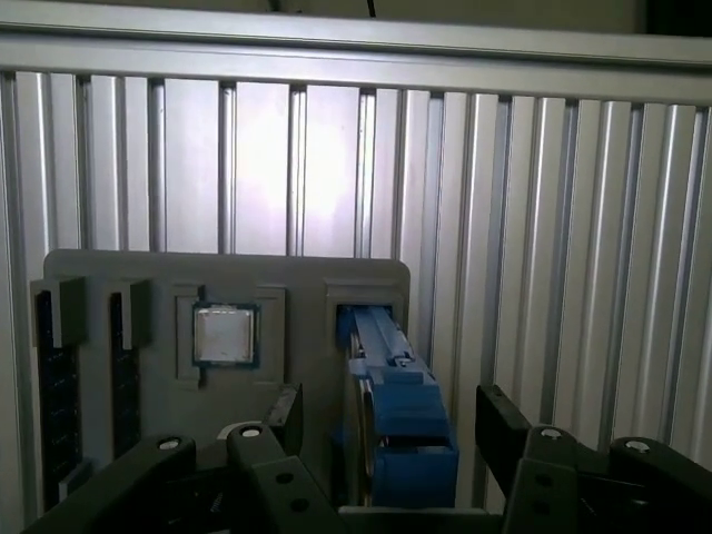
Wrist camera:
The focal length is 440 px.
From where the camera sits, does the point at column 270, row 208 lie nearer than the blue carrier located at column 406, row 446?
no
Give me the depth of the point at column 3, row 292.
The camera is 24.8 cm from the point at column 3, row 292.
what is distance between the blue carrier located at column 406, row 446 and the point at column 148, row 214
Straight line: 20.7 cm.
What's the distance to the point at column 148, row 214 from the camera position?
I'd say 24.7 cm.
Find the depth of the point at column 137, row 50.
About 23.6 cm.
